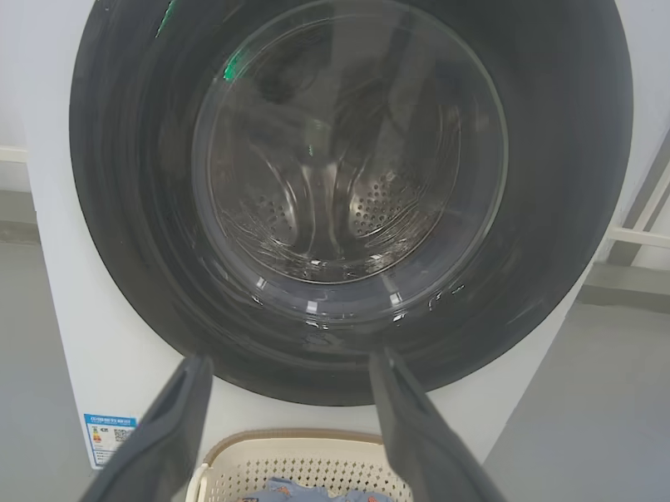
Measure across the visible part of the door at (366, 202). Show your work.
Actual size ≈ 46.0 cm
Edges: (80, 202), (615, 202)
Size in pixels = 615 − 80 = 535 px
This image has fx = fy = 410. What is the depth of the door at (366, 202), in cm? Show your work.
Depth = focal length × actual size / size in pixels = 410 × 46.0 / 535 = 35.3 cm
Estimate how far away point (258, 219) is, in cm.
44.2
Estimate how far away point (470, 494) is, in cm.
7.1
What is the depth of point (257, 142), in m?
0.399
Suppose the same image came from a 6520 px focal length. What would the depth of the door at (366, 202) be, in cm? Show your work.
Depth = focal length × actual size / size in pixels = 6520 × 46.0 / 535 = 560.6 cm
